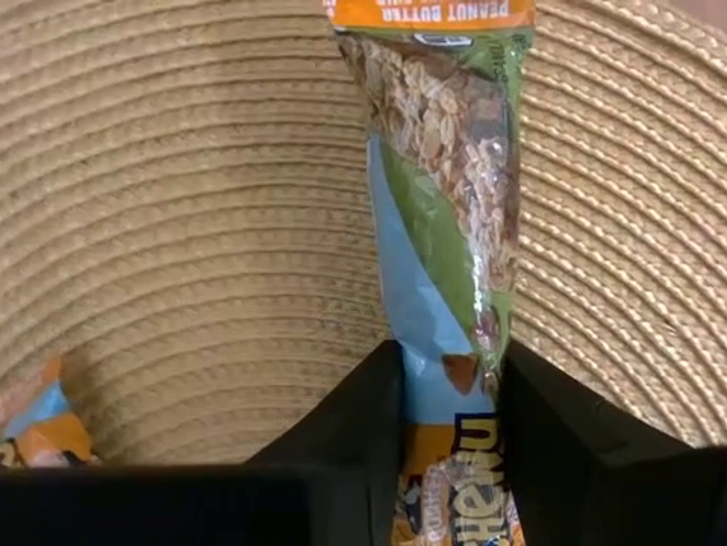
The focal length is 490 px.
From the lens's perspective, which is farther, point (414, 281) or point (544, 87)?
point (544, 87)

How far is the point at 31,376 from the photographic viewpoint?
0.121m

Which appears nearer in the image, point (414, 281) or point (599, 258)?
point (414, 281)

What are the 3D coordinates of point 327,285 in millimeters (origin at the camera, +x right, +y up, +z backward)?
(-8, -3, -113)

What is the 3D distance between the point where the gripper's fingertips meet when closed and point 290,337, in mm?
36

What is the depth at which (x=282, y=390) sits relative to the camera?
4.50 inches

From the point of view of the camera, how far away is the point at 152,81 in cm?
12.0

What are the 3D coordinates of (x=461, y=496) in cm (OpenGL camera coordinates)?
(1.8, -4.0, -8.6)

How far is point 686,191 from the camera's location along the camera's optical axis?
105mm

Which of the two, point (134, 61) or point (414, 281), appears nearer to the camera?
point (414, 281)

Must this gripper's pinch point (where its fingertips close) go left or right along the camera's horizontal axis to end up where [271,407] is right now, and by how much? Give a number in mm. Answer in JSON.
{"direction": "left", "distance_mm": 39}

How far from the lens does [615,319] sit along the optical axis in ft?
0.348

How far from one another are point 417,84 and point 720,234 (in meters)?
0.078

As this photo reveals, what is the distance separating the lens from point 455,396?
0.277 ft

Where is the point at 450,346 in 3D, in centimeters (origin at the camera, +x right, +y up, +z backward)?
(1.5, -1.3, -8.4)

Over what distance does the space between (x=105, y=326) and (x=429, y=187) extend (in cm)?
8.6

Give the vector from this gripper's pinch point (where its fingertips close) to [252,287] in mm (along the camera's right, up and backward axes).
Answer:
(-44, 16, -8)

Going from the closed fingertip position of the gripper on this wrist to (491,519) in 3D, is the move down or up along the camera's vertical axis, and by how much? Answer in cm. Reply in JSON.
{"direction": "down", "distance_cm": 2.5}

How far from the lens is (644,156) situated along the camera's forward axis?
106 millimetres

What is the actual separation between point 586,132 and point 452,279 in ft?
0.178

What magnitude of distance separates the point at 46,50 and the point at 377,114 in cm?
9.2

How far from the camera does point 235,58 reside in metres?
0.117

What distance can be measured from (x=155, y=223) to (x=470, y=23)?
0.082m

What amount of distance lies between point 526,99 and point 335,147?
1.76 inches

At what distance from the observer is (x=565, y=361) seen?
10.8cm
